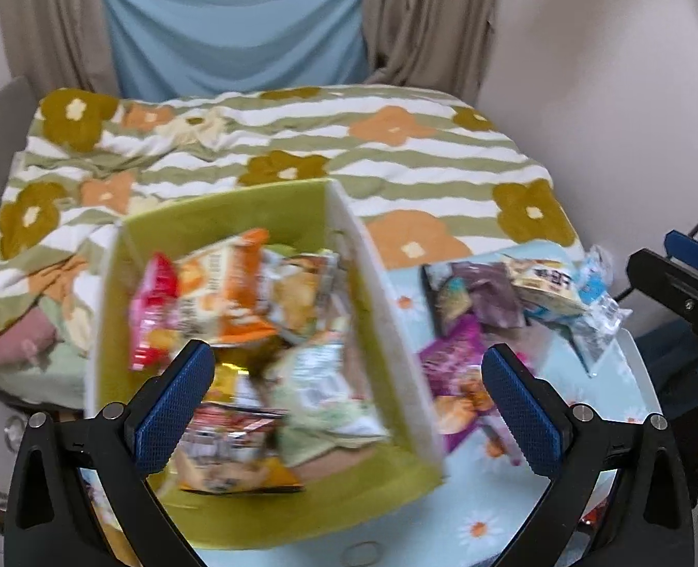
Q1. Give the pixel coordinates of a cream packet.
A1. (547, 283)

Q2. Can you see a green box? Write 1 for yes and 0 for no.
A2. 1

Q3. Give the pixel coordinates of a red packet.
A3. (152, 314)

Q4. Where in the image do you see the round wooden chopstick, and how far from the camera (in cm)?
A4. No round wooden chopstick in view, so I can't say.

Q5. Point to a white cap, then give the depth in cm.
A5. I can't spot any white cap.

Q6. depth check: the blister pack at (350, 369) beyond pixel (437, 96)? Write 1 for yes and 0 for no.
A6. This photo doesn't show any blister pack.

